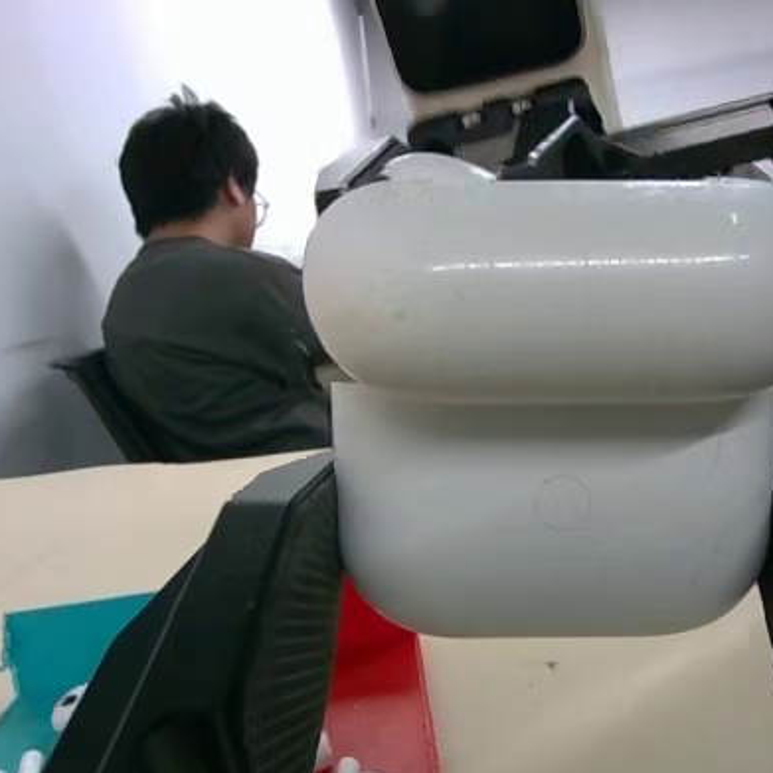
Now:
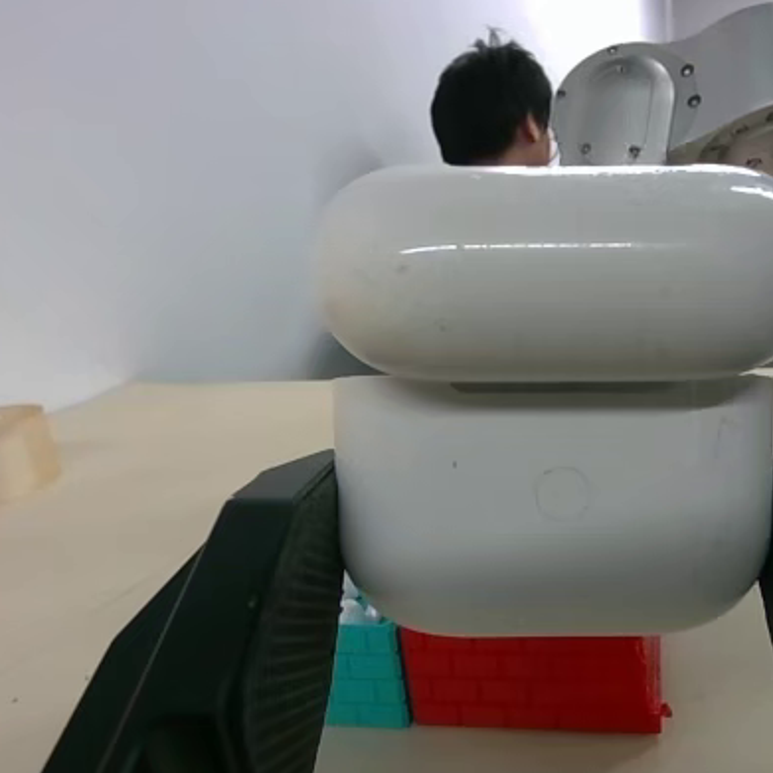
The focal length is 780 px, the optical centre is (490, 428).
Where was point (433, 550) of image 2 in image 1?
moved
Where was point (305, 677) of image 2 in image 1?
on the gripper
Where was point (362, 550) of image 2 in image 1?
on the gripper
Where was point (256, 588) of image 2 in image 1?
on the gripper
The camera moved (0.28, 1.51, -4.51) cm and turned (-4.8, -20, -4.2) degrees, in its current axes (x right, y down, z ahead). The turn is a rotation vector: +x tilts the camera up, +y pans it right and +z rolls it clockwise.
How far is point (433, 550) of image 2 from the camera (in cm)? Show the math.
In image 1: it moved, so can't triangulate
Depth by eye: about 8.4 cm
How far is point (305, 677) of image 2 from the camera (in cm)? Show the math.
In image 1: it moves with the camera, so can't triangulate
Depth by eye: about 7.6 cm
